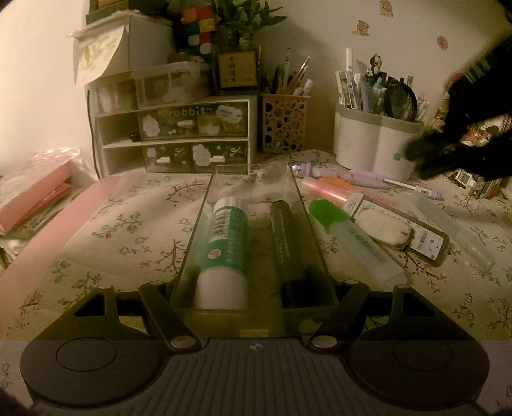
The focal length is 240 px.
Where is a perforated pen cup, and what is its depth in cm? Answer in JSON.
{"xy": [285, 113], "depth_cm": 35.0}
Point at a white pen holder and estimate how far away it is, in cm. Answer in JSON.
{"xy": [368, 142], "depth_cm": 29.1}
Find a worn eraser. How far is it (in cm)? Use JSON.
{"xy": [384, 228], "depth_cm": 18.8}
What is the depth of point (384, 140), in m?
0.279
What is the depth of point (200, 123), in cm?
27.3
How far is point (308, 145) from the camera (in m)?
0.419
